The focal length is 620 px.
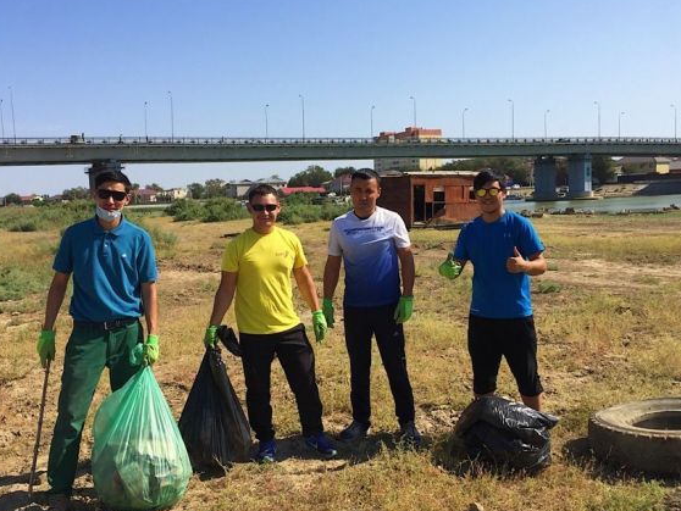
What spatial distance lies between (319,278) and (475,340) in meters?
8.92

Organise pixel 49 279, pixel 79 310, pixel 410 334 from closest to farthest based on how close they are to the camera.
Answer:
pixel 79 310, pixel 410 334, pixel 49 279

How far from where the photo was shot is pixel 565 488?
362 cm

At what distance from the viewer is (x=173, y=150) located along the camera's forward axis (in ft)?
194

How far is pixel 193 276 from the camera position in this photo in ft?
49.4

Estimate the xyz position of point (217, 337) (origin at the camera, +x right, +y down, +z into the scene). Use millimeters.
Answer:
(-836, 557, 4205)

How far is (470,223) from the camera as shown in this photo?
4.26 m

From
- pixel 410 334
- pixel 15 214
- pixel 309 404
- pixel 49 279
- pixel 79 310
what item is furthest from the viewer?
pixel 15 214

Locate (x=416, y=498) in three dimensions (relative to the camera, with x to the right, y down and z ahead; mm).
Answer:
(428, 1367, 3507)

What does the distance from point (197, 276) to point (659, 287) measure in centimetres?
989

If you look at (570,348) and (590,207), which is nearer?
(570,348)

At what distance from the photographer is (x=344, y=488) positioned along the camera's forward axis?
12.1 feet

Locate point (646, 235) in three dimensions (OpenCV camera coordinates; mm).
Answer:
(10551, -670, 21976)

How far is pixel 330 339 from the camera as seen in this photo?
7874mm

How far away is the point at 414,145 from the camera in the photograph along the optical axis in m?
72.1

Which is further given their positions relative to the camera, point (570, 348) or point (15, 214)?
point (15, 214)

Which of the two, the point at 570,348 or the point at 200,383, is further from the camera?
the point at 570,348

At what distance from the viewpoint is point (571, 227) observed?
92.5 ft

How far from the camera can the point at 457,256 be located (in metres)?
4.34

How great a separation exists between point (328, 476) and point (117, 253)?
6.30ft

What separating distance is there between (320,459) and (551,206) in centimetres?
6349

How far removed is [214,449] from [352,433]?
1067 mm

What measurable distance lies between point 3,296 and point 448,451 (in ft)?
35.5
